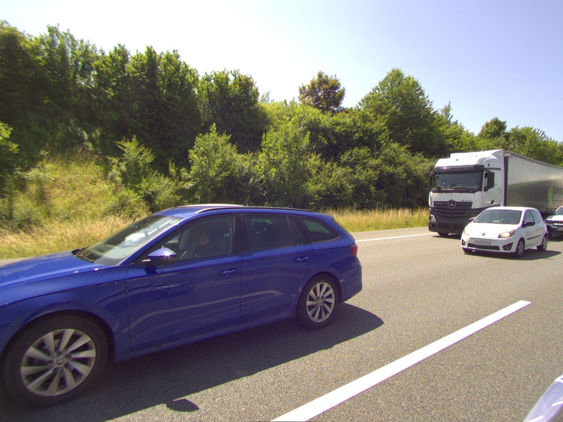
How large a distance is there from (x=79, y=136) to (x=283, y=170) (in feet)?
38.9

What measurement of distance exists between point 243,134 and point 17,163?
13495 mm

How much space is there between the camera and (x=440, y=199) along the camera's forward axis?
16063mm

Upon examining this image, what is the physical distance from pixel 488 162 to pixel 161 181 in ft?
50.4

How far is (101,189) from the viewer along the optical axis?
57.2 ft

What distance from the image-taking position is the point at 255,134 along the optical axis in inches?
1049

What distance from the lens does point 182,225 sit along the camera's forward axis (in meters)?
3.40

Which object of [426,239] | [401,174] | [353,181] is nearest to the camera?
[426,239]

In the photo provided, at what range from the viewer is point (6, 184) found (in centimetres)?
1483

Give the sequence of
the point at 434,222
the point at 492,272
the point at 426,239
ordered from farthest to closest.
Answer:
the point at 434,222, the point at 426,239, the point at 492,272

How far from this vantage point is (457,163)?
1564cm

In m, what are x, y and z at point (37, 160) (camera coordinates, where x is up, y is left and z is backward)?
(2.40, 12.16, -17.58)

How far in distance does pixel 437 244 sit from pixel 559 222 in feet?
23.5

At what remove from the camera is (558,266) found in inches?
336

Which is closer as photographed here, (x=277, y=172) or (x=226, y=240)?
(x=226, y=240)

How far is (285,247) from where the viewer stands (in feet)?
13.2

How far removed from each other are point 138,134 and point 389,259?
18.7m

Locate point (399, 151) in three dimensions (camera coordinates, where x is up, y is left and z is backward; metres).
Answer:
(5.01, -10.31, -30.40)

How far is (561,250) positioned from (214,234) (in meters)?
12.4

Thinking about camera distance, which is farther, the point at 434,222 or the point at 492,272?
the point at 434,222

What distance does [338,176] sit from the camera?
24506 mm

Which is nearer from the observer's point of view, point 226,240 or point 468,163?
point 226,240

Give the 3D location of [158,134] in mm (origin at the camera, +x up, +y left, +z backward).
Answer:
(4723, 7955, -22606)
